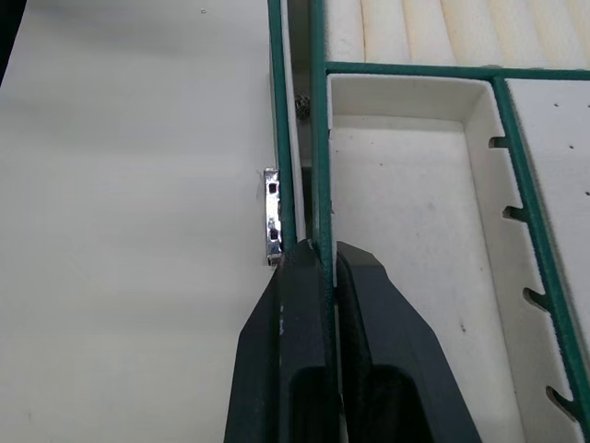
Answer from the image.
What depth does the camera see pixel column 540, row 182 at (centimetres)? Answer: 10.4
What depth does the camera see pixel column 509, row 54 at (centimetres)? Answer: 12.8
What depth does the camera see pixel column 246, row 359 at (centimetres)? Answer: 6.3
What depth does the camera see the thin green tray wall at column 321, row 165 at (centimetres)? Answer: 9.7
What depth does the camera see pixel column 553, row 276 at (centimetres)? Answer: 9.2
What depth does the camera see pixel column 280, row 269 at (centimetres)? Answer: 7.5
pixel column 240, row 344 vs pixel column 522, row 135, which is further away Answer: pixel column 522, row 135
